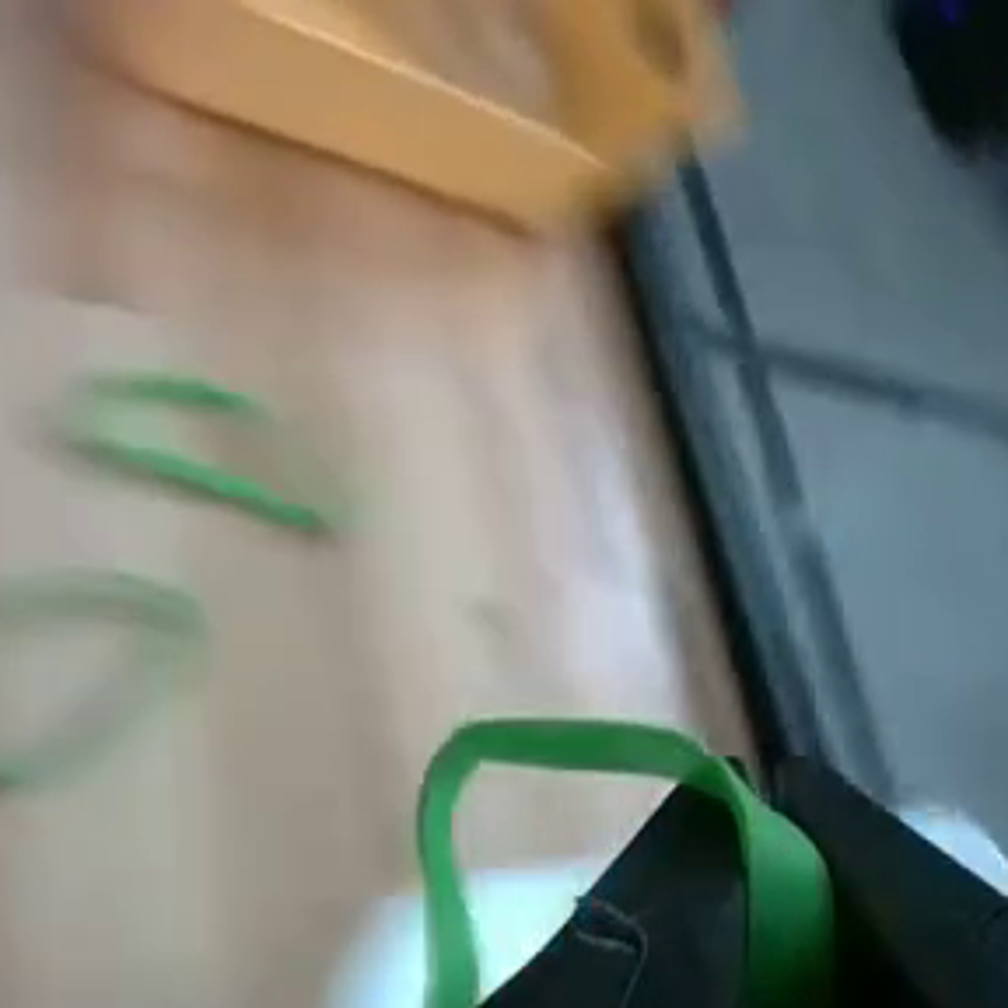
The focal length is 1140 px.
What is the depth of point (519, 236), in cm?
42.1
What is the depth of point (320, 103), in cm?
34.9
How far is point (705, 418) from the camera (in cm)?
42.0
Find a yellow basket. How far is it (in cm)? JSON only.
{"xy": [313, 68], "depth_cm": 33.5}
